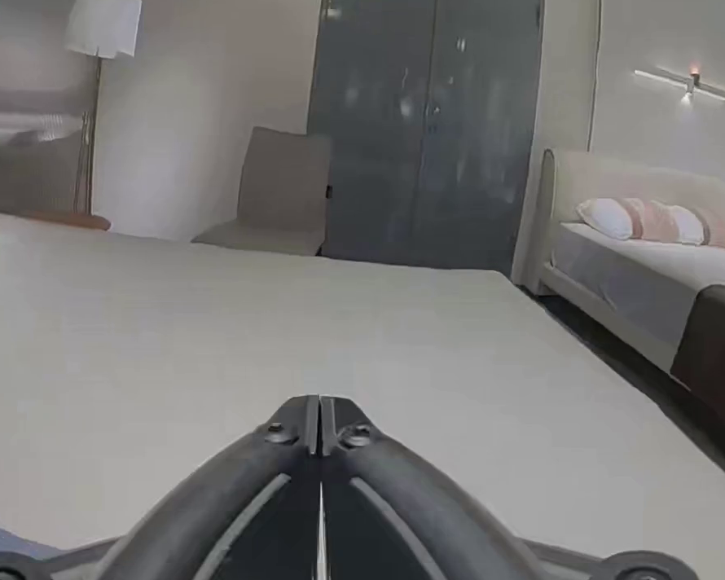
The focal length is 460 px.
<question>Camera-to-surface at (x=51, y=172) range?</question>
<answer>207.2 centimeters.</answer>
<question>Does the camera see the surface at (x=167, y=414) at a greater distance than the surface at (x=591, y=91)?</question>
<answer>No.</answer>
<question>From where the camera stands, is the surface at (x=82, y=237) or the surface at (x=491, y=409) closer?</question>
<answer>The surface at (x=491, y=409).</answer>
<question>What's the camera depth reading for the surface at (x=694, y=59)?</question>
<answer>265.0 centimeters.</answer>
